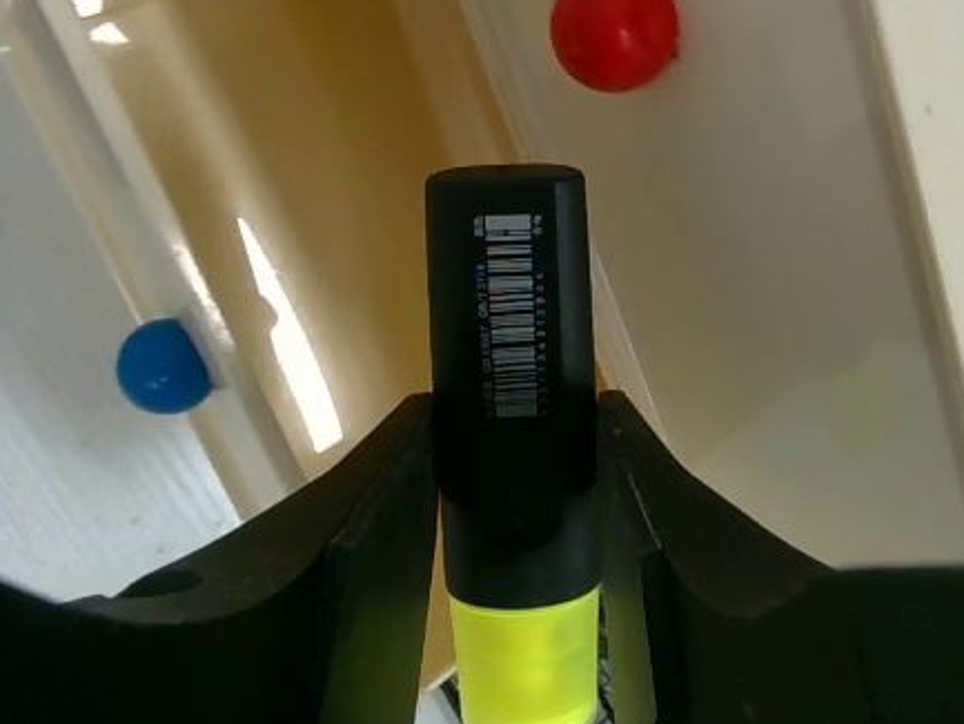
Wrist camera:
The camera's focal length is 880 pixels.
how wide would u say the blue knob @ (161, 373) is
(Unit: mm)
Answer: 16mm
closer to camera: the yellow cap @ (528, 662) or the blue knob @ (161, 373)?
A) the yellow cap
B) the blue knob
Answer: A
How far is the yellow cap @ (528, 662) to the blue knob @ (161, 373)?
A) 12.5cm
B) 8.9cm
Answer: B
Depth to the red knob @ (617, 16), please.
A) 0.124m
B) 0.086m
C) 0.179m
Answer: A
